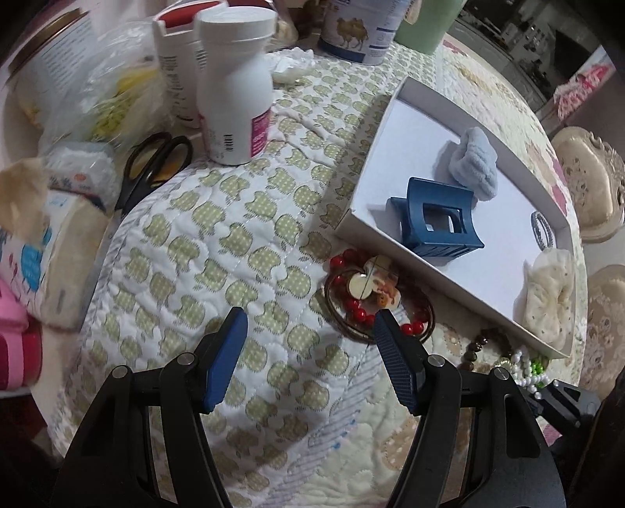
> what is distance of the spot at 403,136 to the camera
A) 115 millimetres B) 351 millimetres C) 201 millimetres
C) 201 millimetres
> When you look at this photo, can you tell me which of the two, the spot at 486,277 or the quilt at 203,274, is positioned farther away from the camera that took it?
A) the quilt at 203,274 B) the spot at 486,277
B) the spot at 486,277
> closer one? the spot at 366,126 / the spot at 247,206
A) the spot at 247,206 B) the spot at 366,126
A) the spot at 247,206
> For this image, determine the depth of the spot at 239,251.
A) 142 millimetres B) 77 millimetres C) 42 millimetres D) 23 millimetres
A) 142 millimetres
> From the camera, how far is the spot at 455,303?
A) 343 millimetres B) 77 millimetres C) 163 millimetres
C) 163 millimetres
